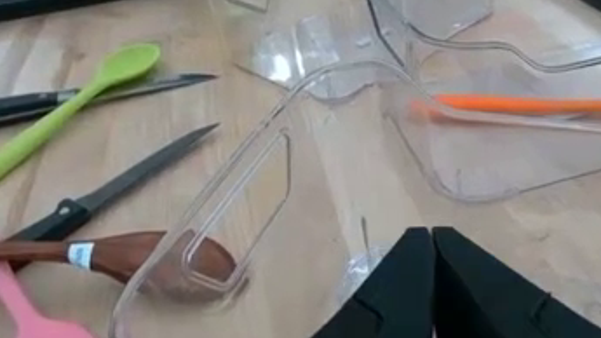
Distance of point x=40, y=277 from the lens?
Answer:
Approx. 33.3 cm
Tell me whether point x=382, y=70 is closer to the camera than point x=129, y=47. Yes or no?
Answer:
Yes
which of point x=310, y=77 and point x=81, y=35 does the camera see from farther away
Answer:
Point x=81, y=35
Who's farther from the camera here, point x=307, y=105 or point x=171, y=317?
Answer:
Point x=307, y=105
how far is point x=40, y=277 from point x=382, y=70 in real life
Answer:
Approx. 28.2 cm
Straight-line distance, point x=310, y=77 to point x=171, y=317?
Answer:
Approx. 22.0 cm
